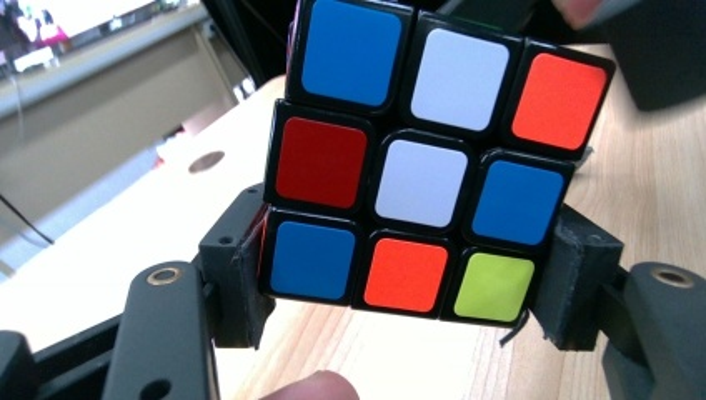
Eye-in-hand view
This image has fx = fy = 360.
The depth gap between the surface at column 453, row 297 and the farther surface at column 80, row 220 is 50.9 in.
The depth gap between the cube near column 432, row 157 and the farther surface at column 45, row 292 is 9.9 in.
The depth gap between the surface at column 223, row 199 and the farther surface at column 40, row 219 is 35.6 in.
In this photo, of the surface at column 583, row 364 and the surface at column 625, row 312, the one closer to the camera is the surface at column 625, row 312.
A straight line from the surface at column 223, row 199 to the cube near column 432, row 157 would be 12.7 in long.
